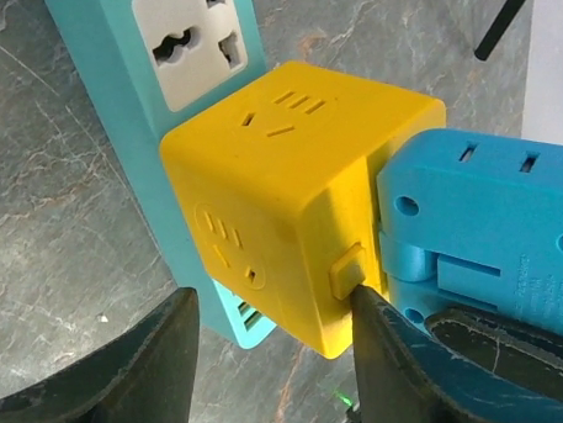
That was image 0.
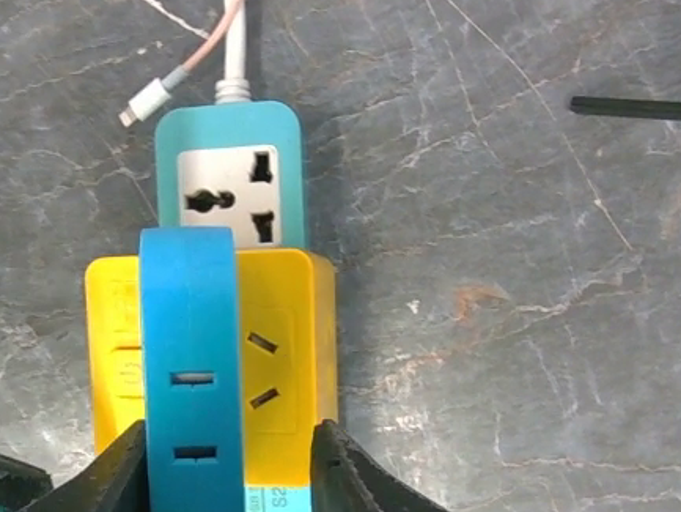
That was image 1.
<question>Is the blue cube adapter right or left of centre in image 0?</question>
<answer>right</answer>
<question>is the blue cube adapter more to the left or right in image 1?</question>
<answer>left</answer>
